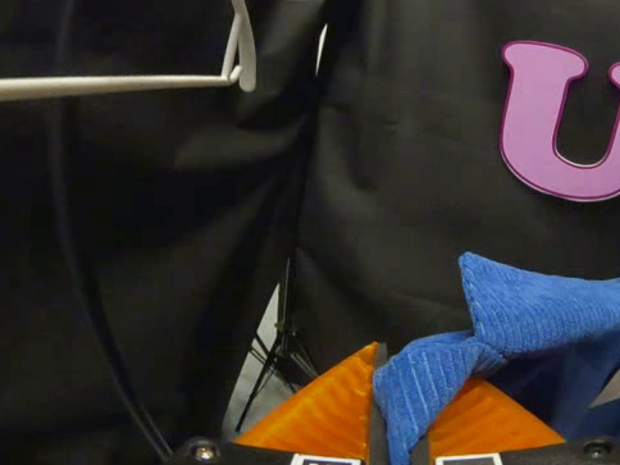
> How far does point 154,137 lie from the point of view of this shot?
0.500 m
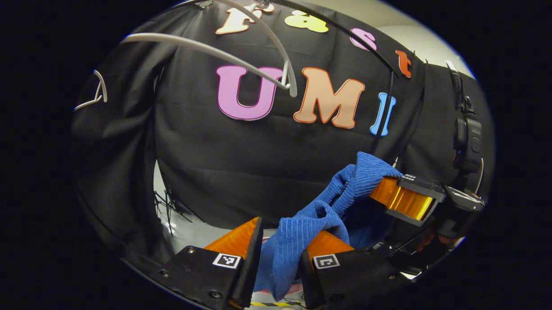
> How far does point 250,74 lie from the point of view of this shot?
0.527 m
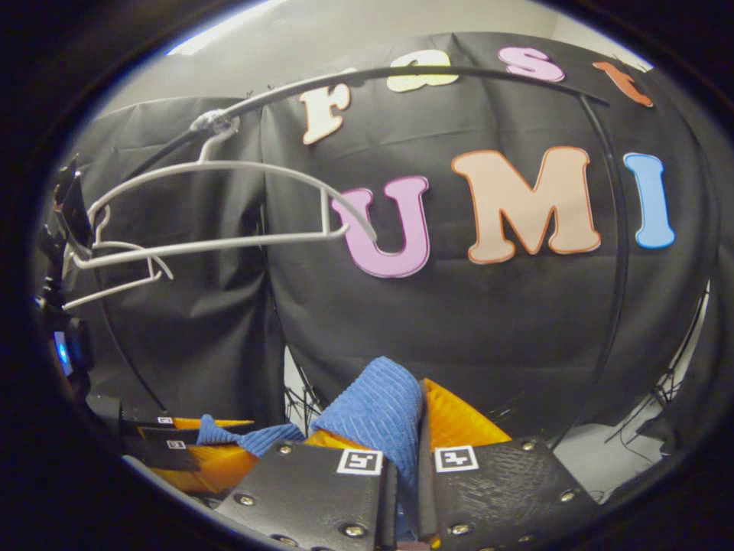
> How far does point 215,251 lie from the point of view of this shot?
0.702 m
